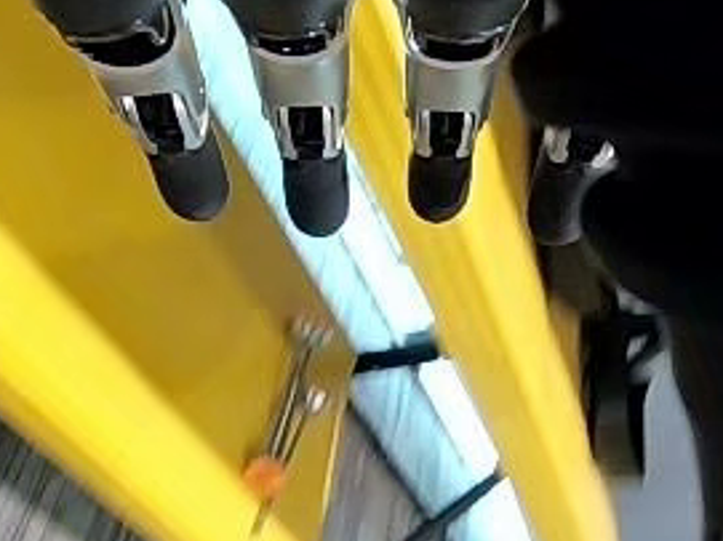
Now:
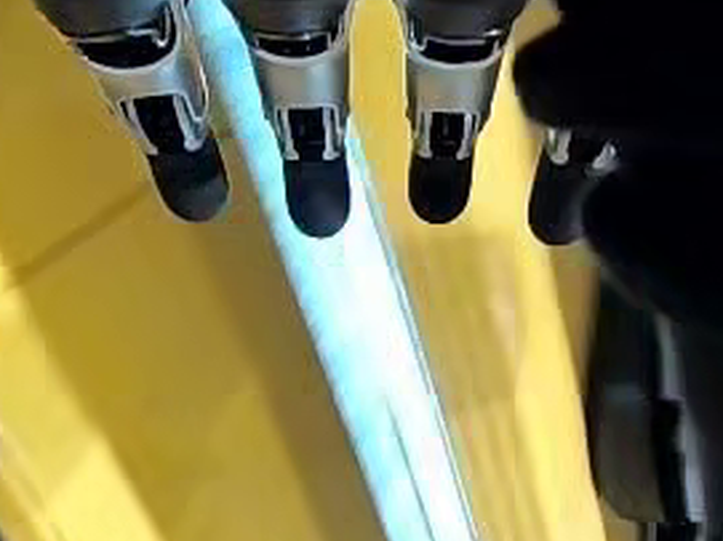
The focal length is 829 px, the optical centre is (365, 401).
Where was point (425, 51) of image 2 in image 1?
on the gripper
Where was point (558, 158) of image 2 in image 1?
on the gripper
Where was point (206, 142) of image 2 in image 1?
on the gripper
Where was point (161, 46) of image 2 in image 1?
on the gripper
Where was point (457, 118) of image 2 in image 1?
on the gripper
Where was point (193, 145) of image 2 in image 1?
on the gripper
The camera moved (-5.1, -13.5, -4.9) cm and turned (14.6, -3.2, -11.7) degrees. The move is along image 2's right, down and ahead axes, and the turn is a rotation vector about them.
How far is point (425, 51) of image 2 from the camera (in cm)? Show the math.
Match in image 1: it moves with the camera, so can't triangulate
Depth by eye: about 14.5 cm
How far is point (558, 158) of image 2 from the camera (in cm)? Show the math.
Match in image 1: it moves with the camera, so can't triangulate
Depth by eye: about 15.7 cm
